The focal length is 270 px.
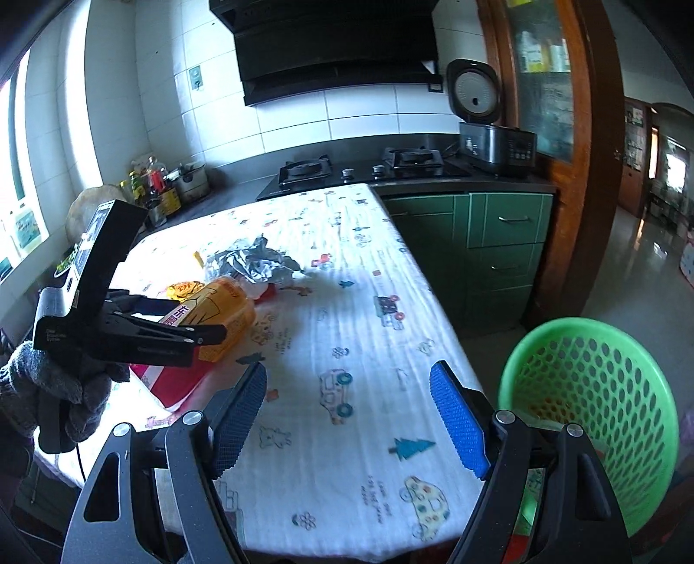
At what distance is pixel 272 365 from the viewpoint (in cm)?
23.9

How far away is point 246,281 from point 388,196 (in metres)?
0.628

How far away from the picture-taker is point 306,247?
42.6 cm

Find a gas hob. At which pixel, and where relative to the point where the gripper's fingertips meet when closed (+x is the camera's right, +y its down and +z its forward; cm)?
[360, 167], offset (5.8, -54.2, 84.6)

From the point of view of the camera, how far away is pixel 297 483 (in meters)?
0.148

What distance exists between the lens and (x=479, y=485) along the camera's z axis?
12.6 centimetres

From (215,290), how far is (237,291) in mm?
23

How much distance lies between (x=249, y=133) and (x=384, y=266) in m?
1.127

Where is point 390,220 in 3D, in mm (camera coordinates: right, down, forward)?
(83, -140, 482)

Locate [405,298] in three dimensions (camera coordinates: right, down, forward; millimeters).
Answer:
(67, 3, 292)

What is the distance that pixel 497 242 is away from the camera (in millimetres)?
858

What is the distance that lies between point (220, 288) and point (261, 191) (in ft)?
2.545

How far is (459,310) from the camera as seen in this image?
104.9cm

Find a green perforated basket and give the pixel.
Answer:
[594,408]

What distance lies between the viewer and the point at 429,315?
0.869 ft

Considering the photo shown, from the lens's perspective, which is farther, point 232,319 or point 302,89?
point 302,89

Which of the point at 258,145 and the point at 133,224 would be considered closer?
the point at 133,224

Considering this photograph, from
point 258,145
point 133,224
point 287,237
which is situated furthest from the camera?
point 258,145

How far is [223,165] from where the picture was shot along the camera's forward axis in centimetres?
111.8

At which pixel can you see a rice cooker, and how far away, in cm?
[490, 130], 68.8 cm
